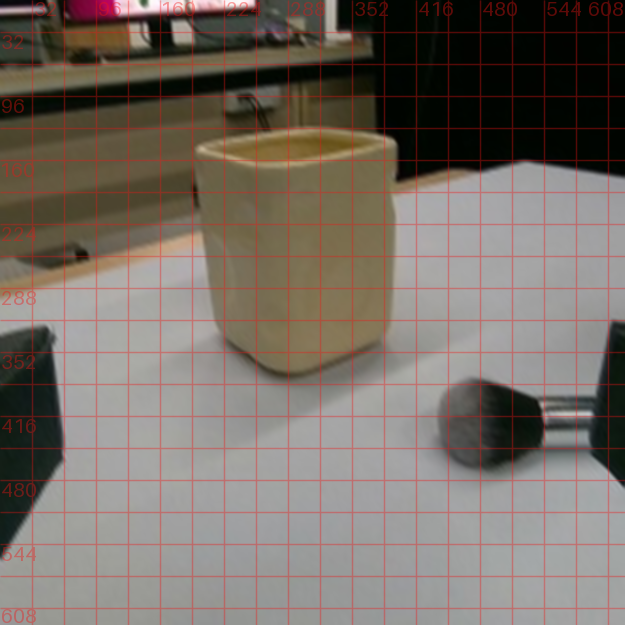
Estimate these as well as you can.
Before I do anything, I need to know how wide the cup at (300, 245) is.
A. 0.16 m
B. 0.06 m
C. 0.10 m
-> C.
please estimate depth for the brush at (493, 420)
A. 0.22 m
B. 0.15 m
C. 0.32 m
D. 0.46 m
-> A.
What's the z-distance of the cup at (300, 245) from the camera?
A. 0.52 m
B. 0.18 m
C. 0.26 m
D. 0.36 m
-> C.
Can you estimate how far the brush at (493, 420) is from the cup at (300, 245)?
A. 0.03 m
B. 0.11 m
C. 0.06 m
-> B.
